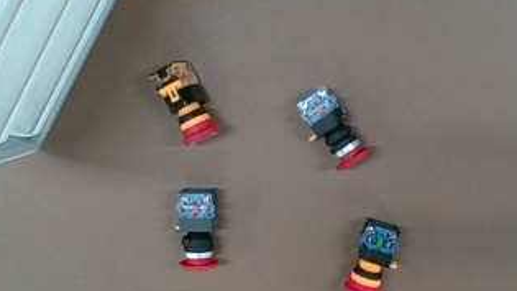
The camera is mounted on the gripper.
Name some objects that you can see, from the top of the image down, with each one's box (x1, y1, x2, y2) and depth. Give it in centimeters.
- small toy figure: [149, 61, 222, 146]; 58.6 cm
- small toy figure: [297, 87, 373, 171]; 59.9 cm
- small toy figure: [176, 187, 220, 271]; 61.7 cm

